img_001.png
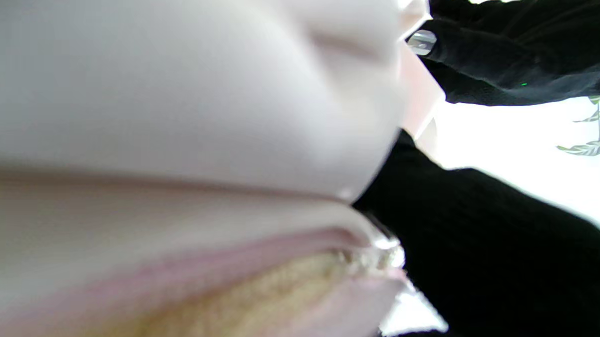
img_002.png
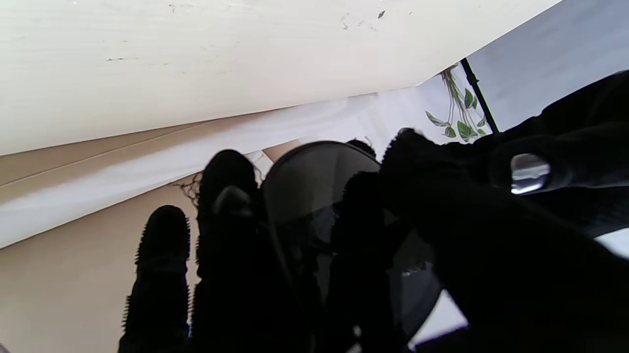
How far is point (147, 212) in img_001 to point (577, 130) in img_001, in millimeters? Approx. 895mm.
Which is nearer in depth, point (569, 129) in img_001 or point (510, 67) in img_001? Point (510, 67) in img_001.
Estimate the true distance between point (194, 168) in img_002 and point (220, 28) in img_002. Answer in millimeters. Approx. 240mm.
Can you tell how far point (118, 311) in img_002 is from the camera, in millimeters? Approx. 334mm.
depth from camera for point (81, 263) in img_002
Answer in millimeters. Approx. 332mm.
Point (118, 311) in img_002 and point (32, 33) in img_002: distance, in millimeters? Approx. 313mm.
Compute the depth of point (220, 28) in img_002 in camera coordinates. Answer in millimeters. Approx. 258mm.
